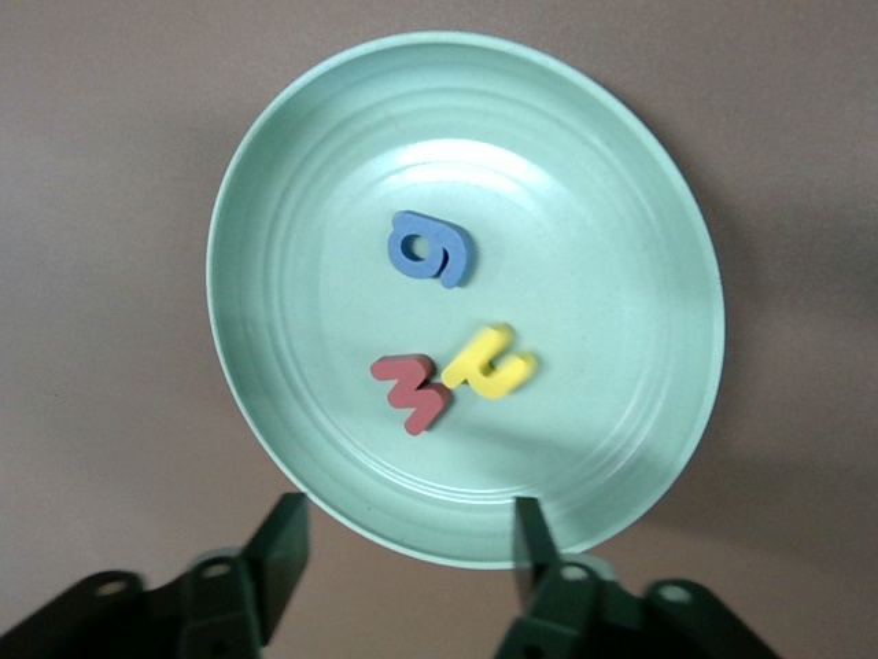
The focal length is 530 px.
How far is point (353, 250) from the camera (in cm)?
22.1
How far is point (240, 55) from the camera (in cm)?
21.9
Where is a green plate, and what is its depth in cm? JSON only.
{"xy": [288, 179], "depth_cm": 21.4}
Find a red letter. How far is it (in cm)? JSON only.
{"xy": [412, 387], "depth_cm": 22.1}
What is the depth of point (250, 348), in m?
0.239
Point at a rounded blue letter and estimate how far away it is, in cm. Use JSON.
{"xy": [430, 249], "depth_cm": 20.1}
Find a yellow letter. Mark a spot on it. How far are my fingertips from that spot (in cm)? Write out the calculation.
Where the fingertips would meet: at (409, 536), depth ≈ 16.4 cm
Yellow letter: at (487, 364), depth ≈ 20.9 cm
Forward = object depth - fingertip depth = 20.9 - 16.4 = 4.5 cm
Right of the fingertips ≈ 2.8 cm
Down from the fingertips ≈ -5.1 cm
Total distance = √(forward² + right² + down²) = √(4.5² + 2.8² + (-5.1)²) = 7.4 cm
